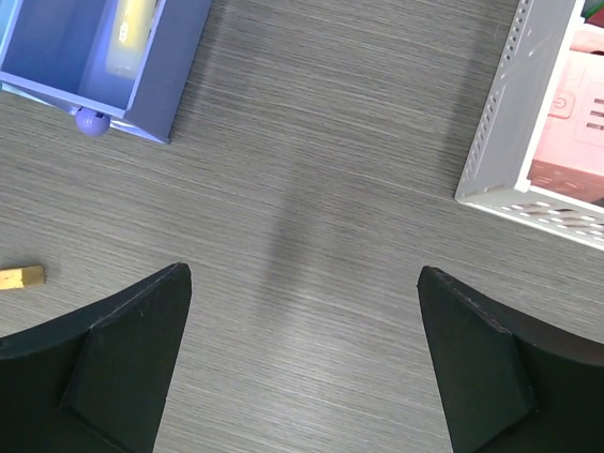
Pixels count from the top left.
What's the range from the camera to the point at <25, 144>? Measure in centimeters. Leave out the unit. 29.8
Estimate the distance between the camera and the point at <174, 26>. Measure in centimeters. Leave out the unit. 24.2
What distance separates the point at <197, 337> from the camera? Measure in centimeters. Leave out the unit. 29.0
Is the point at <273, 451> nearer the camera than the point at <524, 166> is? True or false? False.
